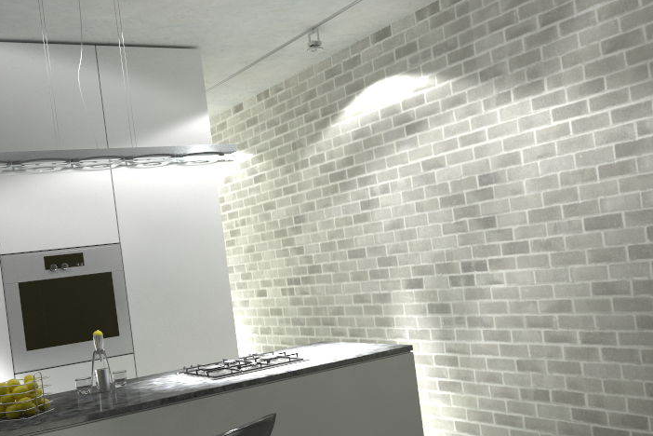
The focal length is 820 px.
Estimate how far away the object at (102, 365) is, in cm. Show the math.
Edges: (99, 330), (103, 392)
True span: about 28.9 cm
Span in the image = sqrt((103 - 99)^2 + (392 - 330)^2) = 62 px
Distance from the camera = focal length * true span / span in the image = 820 * 28.9 / 62 = 382.2 cm
